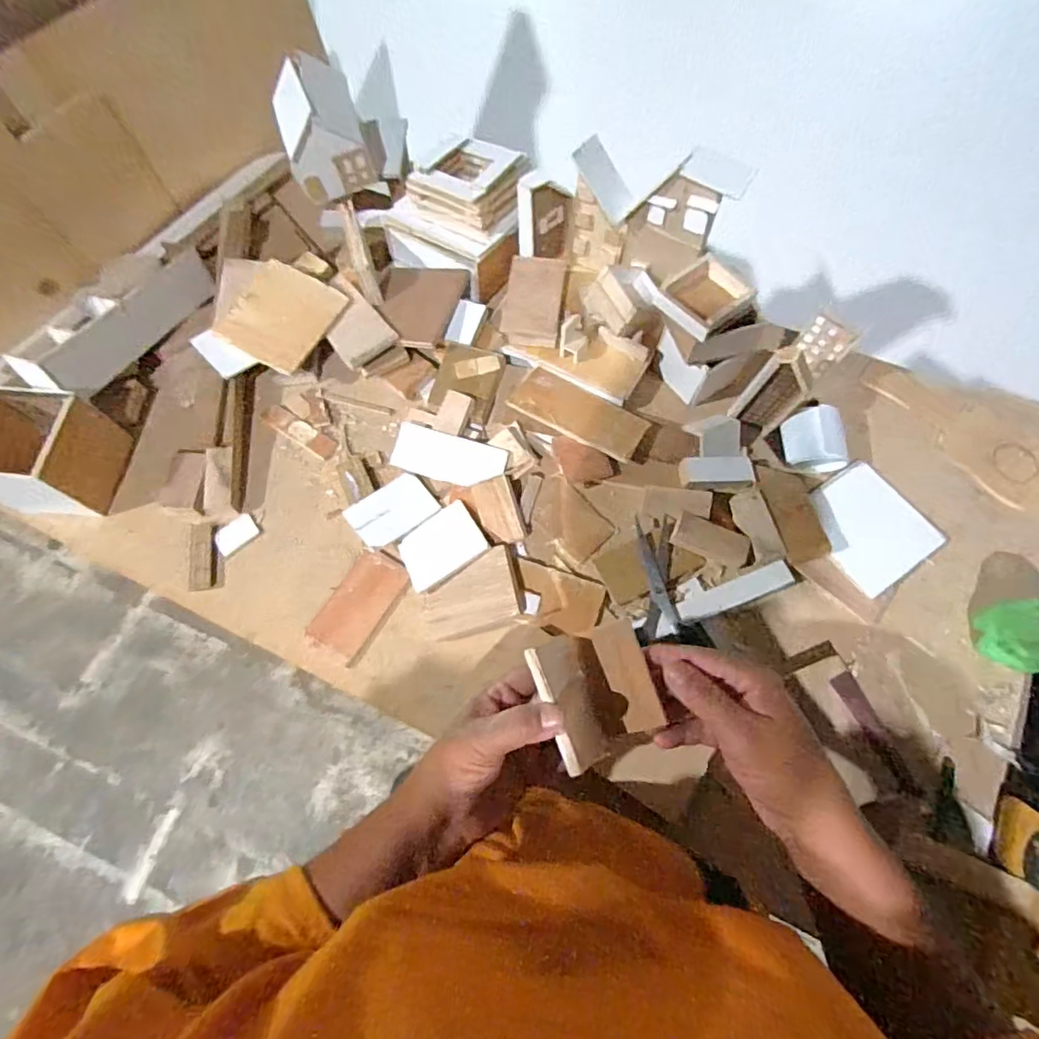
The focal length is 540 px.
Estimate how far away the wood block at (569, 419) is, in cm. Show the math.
Opposite edges: (516, 385), (639, 445)
Physical size ≈ 13.6 cm
Apparent size = sqrt((639 - 516)^2 + (445 - 385)^2) = 137 px
Depth = focal length * physical size / apparent size = 540 * 13.6 / 137 = 53.6 cm
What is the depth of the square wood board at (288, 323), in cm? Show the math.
Opposite edges: (222, 268), (334, 324)
Physical size ≈ 12.9 cm
Apparent size = sqrt((334 - 222)^2 + (324 - 268)^2) = 125 px
Depth = focal length * physical size / apparent size = 540 * 12.9 / 125 = 55.7 cm
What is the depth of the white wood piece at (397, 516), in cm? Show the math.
Opposite edges: (358, 536), (425, 486)
Physical size ≈ 8.0 cm
Apparent size = sqrt((425 - 358)^2 + (536 - 486)^2) = 84 px
Depth = focal length * physical size / apparent size = 540 * 8.0 / 84 = 51.4 cm
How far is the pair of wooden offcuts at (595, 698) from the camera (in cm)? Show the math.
Opposite edges: (562, 635), (608, 760)
Physical size ≈ 8.7 cm
Apparent size = sqrt((608 - 562)^2 + (760 - 635)^2) = 133 px
Depth = focal length * physical size / apparent size = 540 * 8.7 / 133 = 35.3 cm
